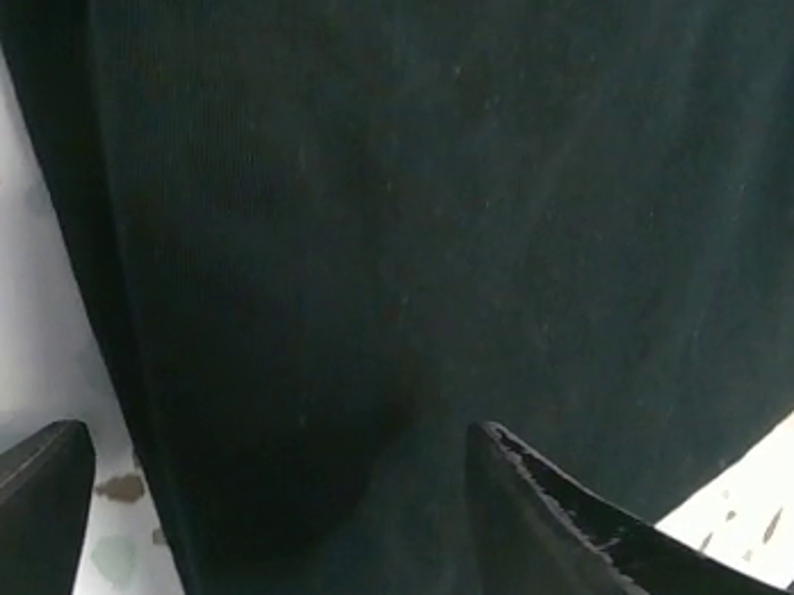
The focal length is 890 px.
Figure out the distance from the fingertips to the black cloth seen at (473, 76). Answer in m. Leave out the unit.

0.069

